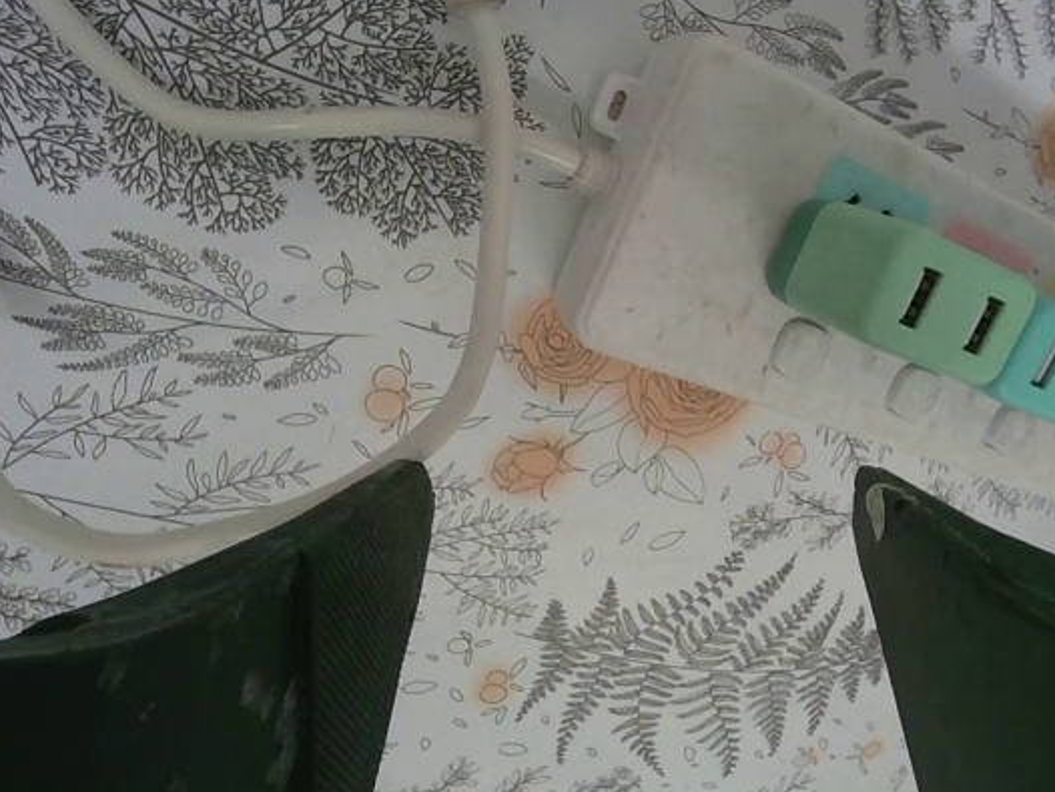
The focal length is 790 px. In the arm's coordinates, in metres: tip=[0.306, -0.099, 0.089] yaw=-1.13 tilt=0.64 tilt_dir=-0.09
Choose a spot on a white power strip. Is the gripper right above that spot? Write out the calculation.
White power strip: at (727, 139)
Where the gripper would land: (542, 361)
Error right in the image ~ 0.038 m
Error up in the image ~ 0.059 m
Image right, in the arm's axes = (cos(yaw), sin(yaw)) = (cos(-1.13), sin(-1.13)) = (0.427, -0.904)
Image up, in the arm's axes = (-sin(yaw), cos(yaw)) = (0.904, 0.427)
Move = error right * image right + error up * image up = 0.038 * (0.427, -0.904) + 0.059 * (0.904, 0.427) = (0.070, -0.009) m
Target = tip + move = (0.306, -0.099) + (0.070, -0.009) = (0.376, -0.108) m
Distance to move = sqrt(0.070**2 + (-0.009)**2) = 0.071 m
Lined up (within 0.02 m)? 0.071 >= 0.02, so no
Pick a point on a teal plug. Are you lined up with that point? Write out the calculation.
Teal plug: at (883, 279)
Where the gripper would land: (542, 361)
Error right in the image ~ 0.052 m
Error up in the image ~ 0.034 m
Image right, in the arm's axes = (cos(yaw), sin(yaw)) = (cos(-1.13), sin(-1.13)) = (0.427, -0.904)
Image up, in the arm's axes = (-sin(yaw), cos(yaw)) = (0.904, 0.427)
Move = error right * image right + error up * image up = 0.052 * (0.427, -0.904) + 0.034 * (0.904, 0.427) = (0.053, -0.032) m
Target = tip + move = (0.306, -0.099) + (0.053, -0.032) = (0.359, -0.131) m
Distance to move = sqrt(0.053**2 + (-0.032)**2) = 0.062 m
Lined up (within 0.02 m)? 0.062 >= 0.02, so no
